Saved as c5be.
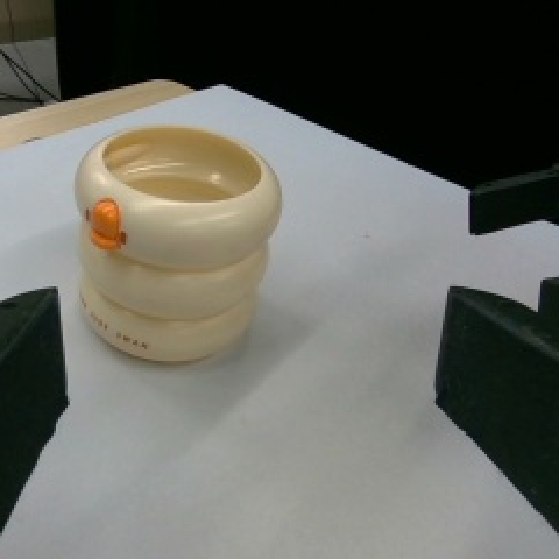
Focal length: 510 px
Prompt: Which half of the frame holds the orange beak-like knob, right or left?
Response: left

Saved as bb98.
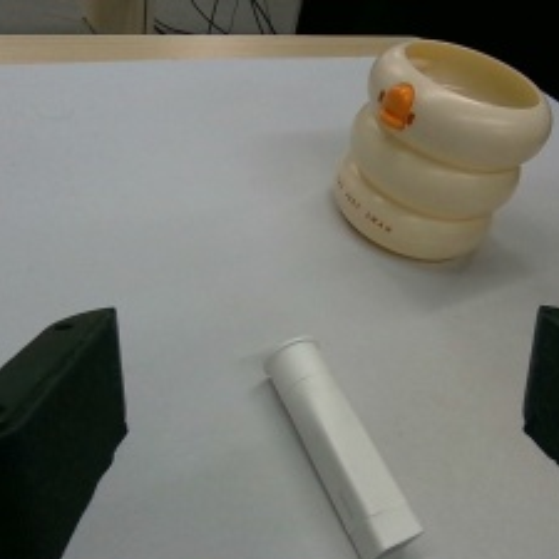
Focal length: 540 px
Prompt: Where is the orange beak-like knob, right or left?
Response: right

